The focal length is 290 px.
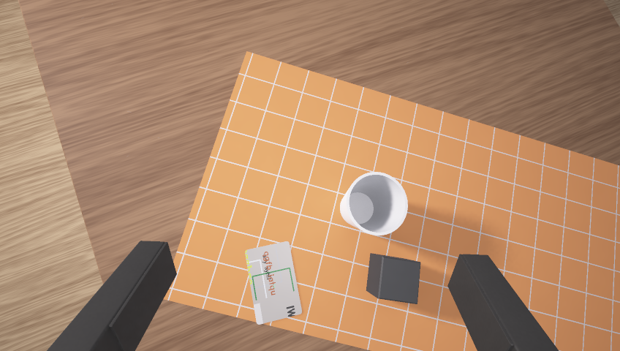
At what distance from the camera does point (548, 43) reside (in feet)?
1.515

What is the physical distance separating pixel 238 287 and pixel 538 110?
493 millimetres

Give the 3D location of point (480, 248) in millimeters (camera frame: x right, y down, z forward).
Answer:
(226, 96, 386)

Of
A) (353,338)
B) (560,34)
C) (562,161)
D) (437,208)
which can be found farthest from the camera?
(560,34)

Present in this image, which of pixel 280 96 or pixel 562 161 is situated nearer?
pixel 280 96

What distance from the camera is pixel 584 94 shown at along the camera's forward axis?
1.482 feet

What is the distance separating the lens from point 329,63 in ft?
1.348

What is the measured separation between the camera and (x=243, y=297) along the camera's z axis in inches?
13.45

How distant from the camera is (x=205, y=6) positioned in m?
0.405

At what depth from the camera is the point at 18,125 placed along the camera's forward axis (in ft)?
3.829

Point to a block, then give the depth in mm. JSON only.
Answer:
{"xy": [393, 278], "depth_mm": 321}

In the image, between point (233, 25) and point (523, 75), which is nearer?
point (233, 25)

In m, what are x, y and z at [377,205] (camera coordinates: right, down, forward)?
(0.084, 0.038, 0.364)

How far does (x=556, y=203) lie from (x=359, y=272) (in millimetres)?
300

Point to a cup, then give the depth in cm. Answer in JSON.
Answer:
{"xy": [375, 204], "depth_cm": 36.9}

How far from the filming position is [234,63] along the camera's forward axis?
395mm

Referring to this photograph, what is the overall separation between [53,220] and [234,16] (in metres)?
1.198

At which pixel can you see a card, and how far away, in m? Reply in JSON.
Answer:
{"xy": [273, 282], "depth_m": 0.348}

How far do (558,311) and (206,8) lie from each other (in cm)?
62.3

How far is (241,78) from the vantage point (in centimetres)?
39.1
